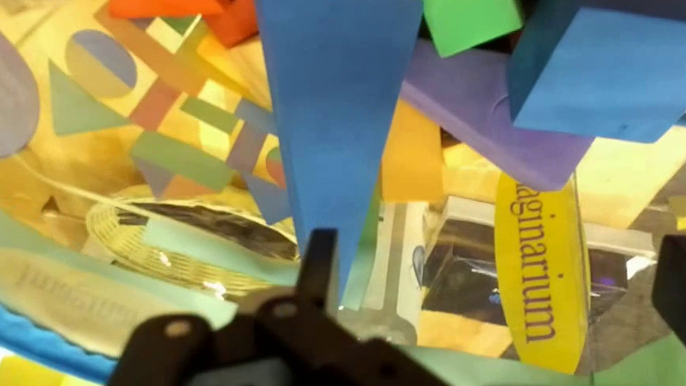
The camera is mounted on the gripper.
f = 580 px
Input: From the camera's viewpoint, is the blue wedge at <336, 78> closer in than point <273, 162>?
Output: Yes.
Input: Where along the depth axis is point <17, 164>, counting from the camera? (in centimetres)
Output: 26.1cm.
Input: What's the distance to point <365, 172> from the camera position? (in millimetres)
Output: 232mm.
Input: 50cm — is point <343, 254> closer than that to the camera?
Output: Yes.
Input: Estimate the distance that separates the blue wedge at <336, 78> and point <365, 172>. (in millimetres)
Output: 39mm.
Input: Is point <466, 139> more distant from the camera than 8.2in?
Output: Yes.
